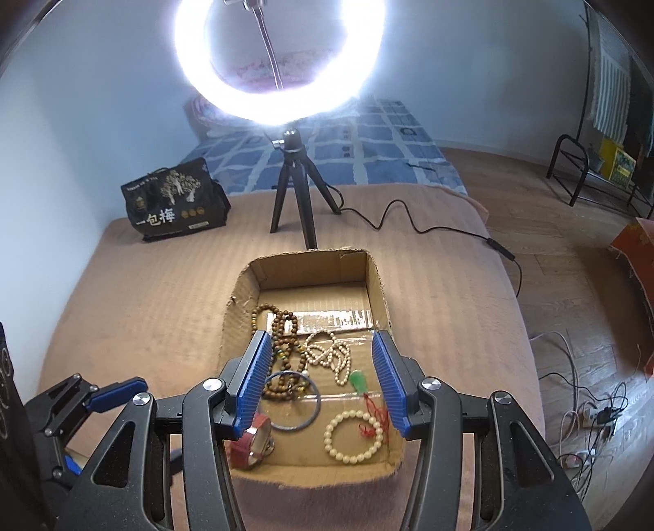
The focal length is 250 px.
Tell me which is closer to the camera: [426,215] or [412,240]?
[412,240]

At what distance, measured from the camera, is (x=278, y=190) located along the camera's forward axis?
0.388 meters

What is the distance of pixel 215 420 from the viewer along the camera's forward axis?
65 mm

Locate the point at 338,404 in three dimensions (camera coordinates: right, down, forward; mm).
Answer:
(19, 146, 250)

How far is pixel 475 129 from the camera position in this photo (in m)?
1.244

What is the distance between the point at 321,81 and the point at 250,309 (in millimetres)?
301

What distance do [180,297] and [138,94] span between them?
0.831m

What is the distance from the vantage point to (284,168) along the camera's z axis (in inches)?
13.87

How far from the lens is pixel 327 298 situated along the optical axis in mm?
343

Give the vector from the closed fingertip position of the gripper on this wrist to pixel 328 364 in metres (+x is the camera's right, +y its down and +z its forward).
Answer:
(0.008, 0.073, 0.154)

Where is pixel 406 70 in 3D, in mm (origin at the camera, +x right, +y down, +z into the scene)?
(498, -1168, 1055)

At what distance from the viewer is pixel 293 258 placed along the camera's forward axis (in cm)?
32.7

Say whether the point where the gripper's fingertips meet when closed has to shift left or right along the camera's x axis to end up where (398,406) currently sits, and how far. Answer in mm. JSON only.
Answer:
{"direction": "right", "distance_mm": 25}

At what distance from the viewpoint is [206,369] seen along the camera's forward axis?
0.296 m

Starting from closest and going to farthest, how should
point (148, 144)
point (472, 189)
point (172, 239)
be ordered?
point (172, 239), point (148, 144), point (472, 189)

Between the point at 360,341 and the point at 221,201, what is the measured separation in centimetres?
39.2

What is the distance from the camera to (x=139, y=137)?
0.640 metres

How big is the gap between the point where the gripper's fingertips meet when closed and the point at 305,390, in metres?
0.169

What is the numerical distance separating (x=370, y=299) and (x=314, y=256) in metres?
0.091

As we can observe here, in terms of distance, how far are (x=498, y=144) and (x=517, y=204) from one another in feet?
2.222

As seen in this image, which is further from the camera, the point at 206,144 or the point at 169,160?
the point at 206,144

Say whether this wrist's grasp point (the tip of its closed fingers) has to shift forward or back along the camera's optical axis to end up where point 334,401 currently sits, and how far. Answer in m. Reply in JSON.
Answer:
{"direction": "forward", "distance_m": 0.123}

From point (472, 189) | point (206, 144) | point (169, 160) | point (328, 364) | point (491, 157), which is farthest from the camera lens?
point (491, 157)

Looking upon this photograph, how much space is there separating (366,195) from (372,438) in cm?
43.9

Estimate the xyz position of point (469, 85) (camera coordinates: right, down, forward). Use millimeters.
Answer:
(905, -1140, 1017)

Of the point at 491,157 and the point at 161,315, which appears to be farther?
the point at 491,157

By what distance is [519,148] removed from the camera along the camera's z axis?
4.009 feet
